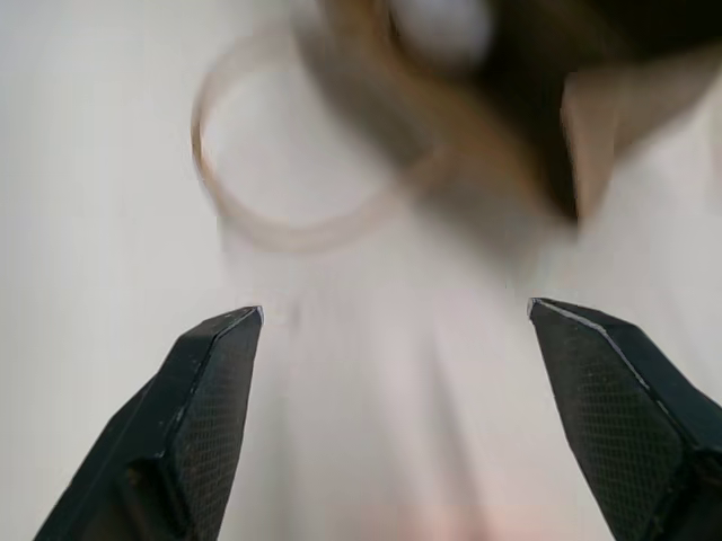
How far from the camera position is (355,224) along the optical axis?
0.222m

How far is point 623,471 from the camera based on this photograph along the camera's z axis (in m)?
0.067

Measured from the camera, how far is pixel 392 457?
0.592ft

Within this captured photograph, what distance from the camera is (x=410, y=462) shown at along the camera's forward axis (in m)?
0.181

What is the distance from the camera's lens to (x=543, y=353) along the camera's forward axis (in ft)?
0.322

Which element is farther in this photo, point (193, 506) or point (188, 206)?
point (188, 206)

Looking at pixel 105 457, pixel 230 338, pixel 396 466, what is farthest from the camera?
pixel 396 466

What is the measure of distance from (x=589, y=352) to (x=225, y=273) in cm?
15.4

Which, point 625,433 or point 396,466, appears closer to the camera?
point 625,433

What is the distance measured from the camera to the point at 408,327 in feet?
0.677

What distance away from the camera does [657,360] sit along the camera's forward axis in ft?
0.220

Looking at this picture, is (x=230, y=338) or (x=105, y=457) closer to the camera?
(x=105, y=457)

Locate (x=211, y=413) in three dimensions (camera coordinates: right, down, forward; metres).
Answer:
(-0.023, 0.022, 0.070)

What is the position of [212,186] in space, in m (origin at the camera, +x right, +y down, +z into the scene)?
(-0.068, -0.040, 0.211)

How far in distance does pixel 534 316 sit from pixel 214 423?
0.072 meters

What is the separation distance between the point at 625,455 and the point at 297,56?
0.832ft

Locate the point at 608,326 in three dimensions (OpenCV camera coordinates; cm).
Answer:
(4.3, 0.9, 7.4)

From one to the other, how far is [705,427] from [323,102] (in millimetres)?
231

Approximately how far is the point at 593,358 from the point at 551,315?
0.019 meters

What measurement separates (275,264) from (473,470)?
0.402 ft

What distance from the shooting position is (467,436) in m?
0.189

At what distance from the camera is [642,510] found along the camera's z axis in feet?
0.209

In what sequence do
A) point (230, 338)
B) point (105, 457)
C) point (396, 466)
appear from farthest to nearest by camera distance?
point (396, 466)
point (230, 338)
point (105, 457)
